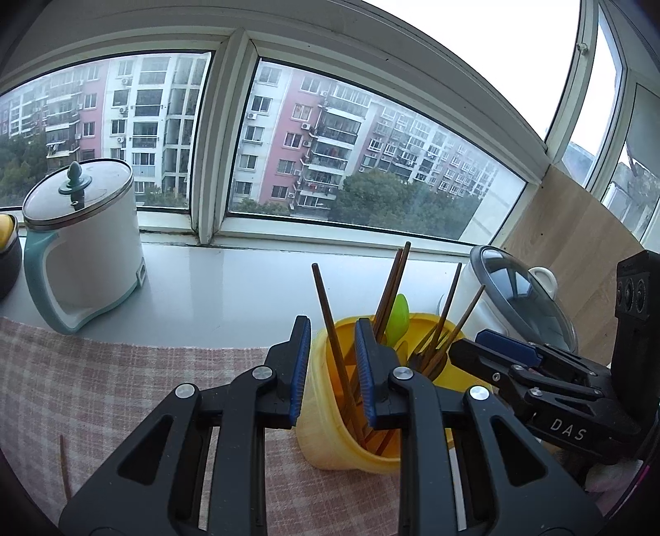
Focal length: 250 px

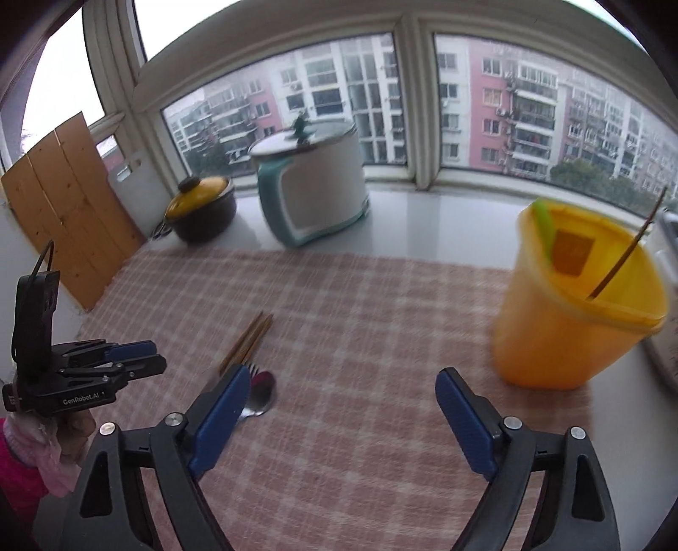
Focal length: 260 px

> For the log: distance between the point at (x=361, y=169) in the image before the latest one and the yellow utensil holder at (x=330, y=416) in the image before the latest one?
About 44.0 cm apart.
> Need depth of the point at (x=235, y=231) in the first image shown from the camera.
Depth: 42.5 cm.
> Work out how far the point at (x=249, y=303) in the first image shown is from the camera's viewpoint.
That's 33.8 cm.
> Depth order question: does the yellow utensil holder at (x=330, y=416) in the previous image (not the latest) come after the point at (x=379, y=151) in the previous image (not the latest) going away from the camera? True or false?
False.
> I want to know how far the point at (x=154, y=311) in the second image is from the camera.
I'd say 36.6 cm.
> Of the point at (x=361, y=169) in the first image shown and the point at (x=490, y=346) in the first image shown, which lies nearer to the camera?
The point at (x=490, y=346) in the first image shown is the nearer one.
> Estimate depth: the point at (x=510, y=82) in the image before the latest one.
Around 39.9 cm.
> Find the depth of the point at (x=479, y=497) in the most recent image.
Roughly 14.6 cm from the viewpoint.
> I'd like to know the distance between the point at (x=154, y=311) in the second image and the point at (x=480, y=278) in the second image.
roughly 50.3 cm
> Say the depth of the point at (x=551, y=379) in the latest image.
Looks like 16.8 cm.
